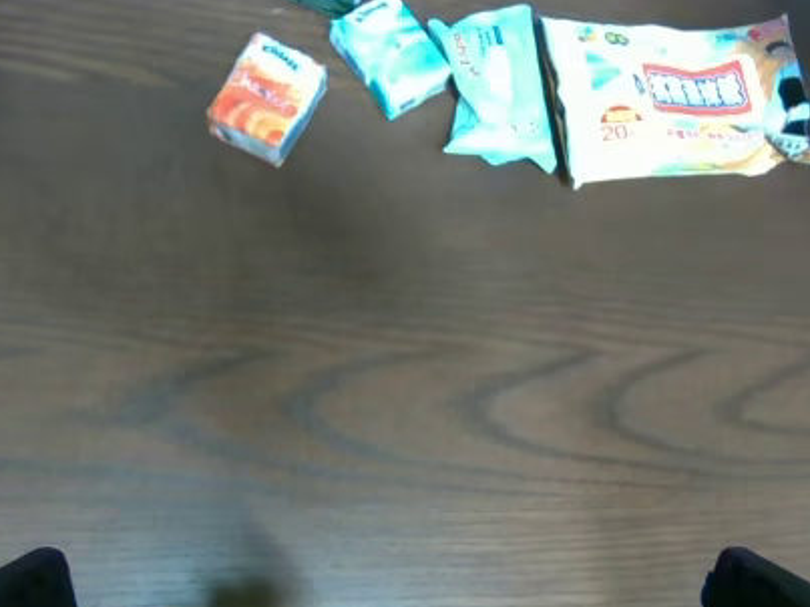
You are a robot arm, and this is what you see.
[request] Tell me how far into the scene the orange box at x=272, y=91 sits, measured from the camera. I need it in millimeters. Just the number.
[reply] 416
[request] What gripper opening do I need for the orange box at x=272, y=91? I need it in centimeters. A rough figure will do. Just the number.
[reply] 6
